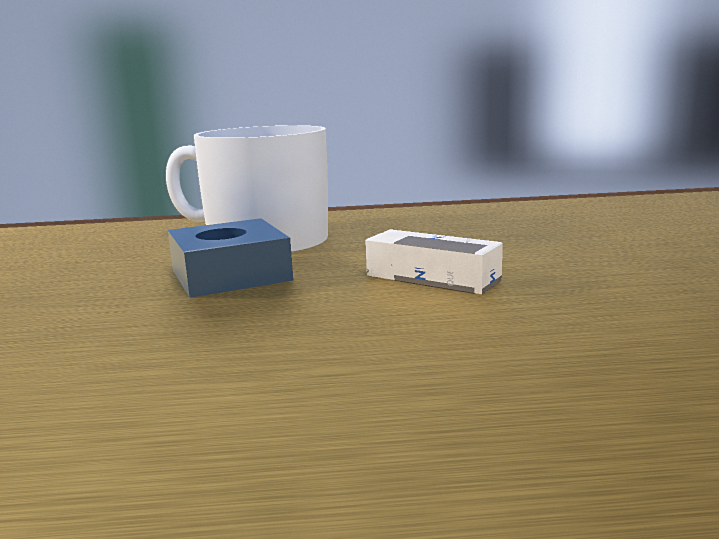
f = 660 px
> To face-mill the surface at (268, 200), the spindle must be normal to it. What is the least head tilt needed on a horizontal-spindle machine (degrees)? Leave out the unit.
2
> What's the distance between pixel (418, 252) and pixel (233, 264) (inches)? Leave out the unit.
4.2
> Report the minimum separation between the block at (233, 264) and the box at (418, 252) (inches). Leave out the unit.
1.8
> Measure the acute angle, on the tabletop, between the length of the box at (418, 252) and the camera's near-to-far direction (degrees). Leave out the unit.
55
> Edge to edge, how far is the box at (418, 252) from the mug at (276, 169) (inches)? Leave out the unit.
3.0
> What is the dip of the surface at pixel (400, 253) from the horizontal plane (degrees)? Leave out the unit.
90
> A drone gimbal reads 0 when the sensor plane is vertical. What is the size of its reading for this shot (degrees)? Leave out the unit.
17
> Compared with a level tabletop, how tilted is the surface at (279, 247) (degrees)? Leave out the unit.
90
